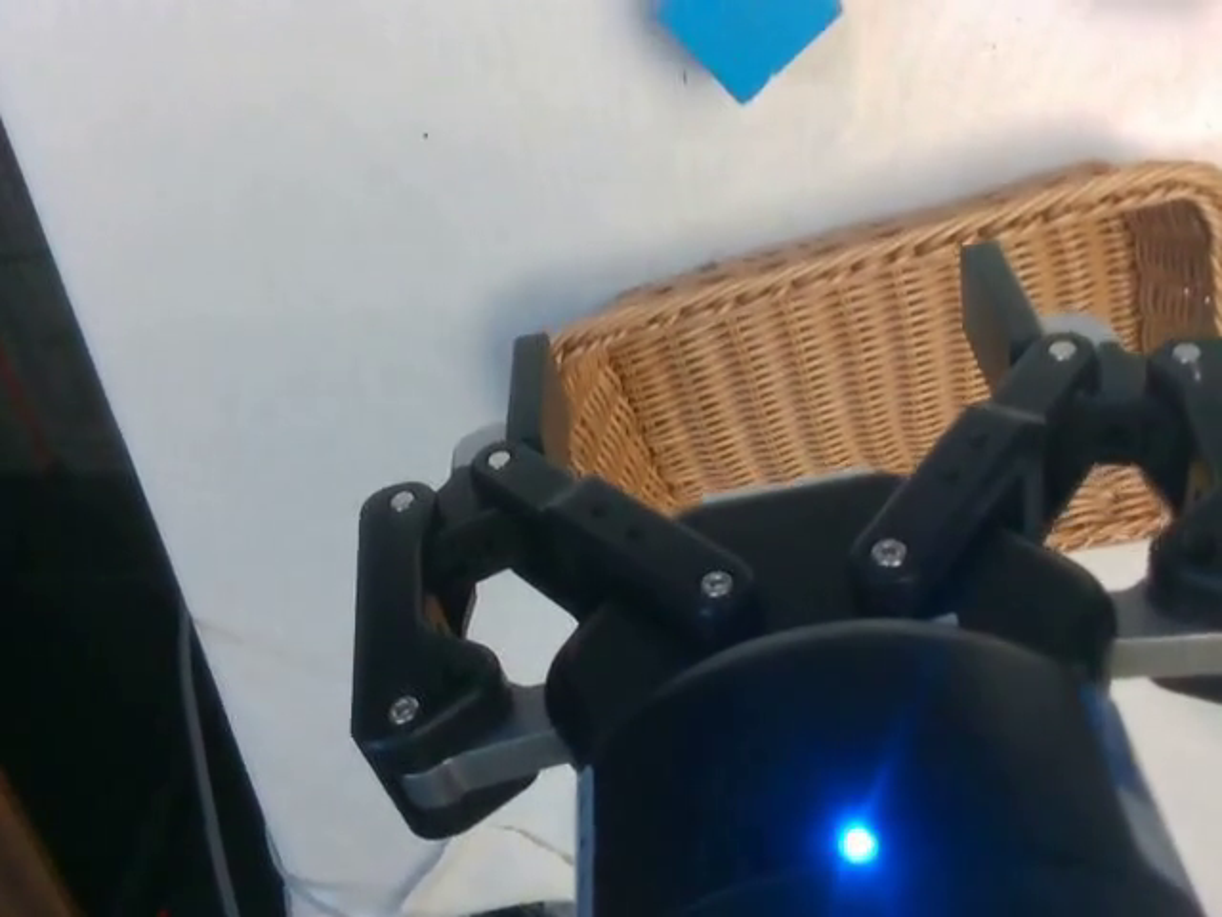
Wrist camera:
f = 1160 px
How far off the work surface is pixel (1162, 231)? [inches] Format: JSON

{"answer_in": 1.2}

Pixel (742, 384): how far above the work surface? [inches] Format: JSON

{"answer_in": 0.6}

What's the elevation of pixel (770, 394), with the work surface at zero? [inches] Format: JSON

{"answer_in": 0.6}

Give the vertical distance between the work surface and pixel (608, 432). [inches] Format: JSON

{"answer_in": 1.4}

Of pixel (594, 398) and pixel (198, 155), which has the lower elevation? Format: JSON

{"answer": "pixel (198, 155)"}

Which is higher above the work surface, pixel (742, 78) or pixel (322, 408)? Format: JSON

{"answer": "pixel (742, 78)"}

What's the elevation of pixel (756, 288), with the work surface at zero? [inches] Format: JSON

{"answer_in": 2.7}

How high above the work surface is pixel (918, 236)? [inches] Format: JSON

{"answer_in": 2.6}

